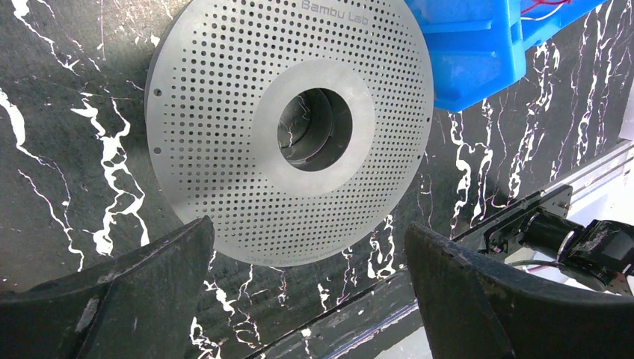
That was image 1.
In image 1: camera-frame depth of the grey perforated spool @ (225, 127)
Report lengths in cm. 18.3 centimeters.
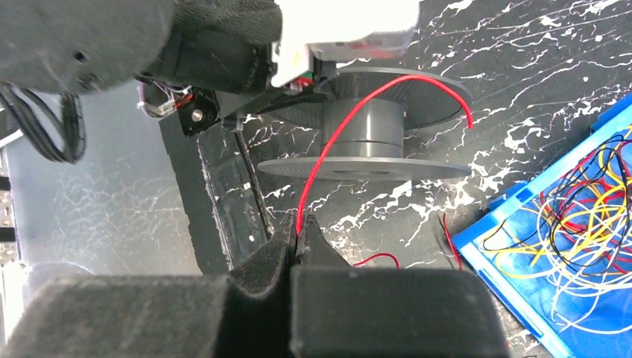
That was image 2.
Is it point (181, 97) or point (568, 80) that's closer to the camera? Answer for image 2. Point (568, 80).
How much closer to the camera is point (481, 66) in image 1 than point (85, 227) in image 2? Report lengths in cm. 33.7 centimeters.
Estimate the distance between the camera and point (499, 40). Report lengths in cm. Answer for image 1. 20.0 centimeters.
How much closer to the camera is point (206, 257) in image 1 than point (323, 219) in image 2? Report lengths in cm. 28.7 centimeters.
